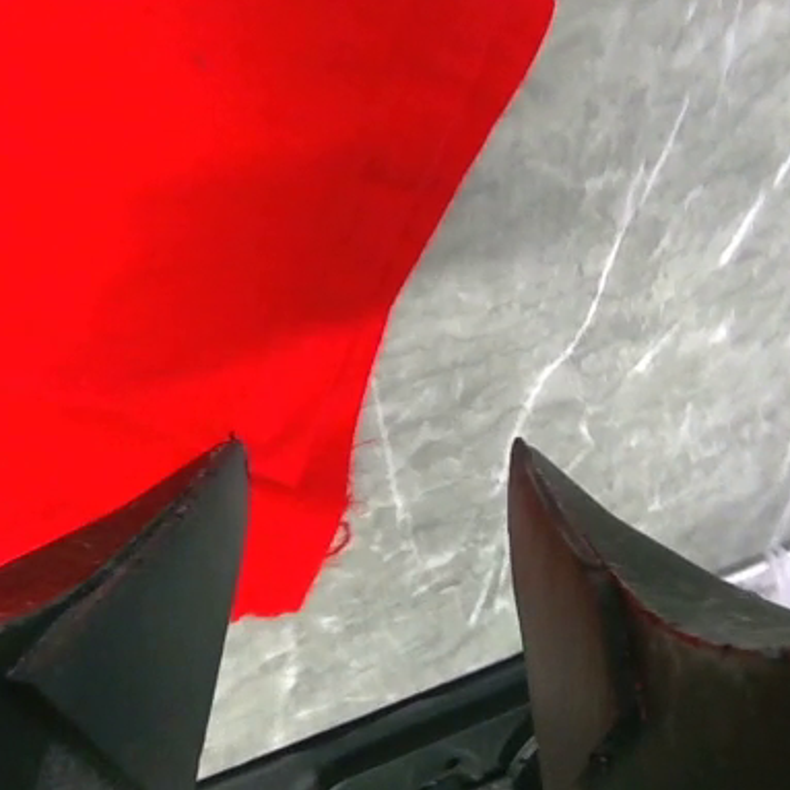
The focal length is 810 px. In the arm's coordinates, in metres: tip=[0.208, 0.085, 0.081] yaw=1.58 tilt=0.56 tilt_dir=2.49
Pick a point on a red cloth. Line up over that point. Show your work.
Red cloth: pixel (102, 157)
Where the gripper would land: (289, 330)
Offset right in the image: about -0.039 m
Offset up in the image: about 0.046 m
Image right, in the arm's axes = (cos(yaw), sin(yaw)) = (cos(1.58), sin(1.58)) = (-0.009, 1.000)
Image up, in the arm's axes = (-sin(yaw), cos(yaw)) = (-1.000, -0.009)
Move = offset right * image right + offset up * image up = -0.039 * (-0.009, 1.000) + 0.046 * (-1.000, -0.009) = (-0.046, -0.039) m
Target = tip + move = (0.208, 0.085) + (-0.046, -0.039) = (0.162, 0.046) m
Distance to move = sqrt((-0.046)^2 + (-0.039)^2) = 0.060 m
Already lined up (within 0.02 m)? 0.060 >= 0.02, so no
